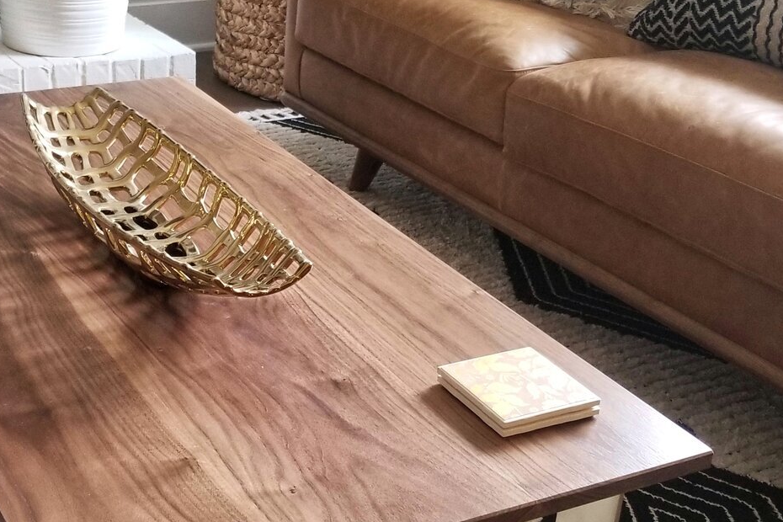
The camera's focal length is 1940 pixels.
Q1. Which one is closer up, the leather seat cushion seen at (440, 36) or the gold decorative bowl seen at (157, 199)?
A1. the gold decorative bowl

